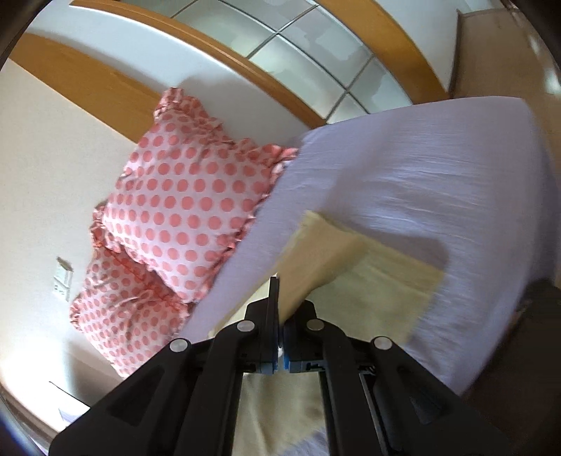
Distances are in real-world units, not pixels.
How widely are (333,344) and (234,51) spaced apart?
81.4 centimetres

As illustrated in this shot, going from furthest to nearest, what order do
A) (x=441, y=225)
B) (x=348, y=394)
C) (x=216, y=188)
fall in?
(x=216, y=188), (x=441, y=225), (x=348, y=394)

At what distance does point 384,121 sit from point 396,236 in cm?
18.6

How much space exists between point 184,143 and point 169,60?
1.265ft

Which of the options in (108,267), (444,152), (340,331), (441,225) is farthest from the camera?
(108,267)

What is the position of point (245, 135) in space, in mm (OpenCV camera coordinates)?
(-110, -294, 633)

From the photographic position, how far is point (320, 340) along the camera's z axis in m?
0.071

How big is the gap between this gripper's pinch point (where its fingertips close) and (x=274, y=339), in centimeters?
5.4

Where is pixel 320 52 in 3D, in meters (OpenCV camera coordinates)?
(0.227, -0.995, 0.905)

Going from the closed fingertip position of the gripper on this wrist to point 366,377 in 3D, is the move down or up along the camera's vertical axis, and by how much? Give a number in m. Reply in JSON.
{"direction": "down", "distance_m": 0.018}

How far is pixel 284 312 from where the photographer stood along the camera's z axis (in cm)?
9.3

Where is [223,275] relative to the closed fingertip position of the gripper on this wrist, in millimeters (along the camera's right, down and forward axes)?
(-119, 61, 300)

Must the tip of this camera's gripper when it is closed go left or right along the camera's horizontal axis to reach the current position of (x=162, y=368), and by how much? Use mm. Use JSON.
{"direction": "left", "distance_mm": 42}

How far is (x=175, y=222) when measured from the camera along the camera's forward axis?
43.1 cm

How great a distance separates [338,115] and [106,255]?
123.5 cm

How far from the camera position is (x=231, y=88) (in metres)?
0.579

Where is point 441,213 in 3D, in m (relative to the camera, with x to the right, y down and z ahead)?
(0.117, -0.011, 0.125)

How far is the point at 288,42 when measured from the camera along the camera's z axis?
2.745ft

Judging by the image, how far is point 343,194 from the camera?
0.798 feet

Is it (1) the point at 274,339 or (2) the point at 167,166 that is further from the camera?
(2) the point at 167,166

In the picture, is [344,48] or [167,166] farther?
[344,48]

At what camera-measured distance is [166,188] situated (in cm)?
43.6

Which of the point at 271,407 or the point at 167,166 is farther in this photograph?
the point at 167,166

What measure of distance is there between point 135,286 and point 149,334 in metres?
0.160

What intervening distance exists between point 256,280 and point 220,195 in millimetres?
214

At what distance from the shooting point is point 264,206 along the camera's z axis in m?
0.448

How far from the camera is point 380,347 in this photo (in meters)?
0.063
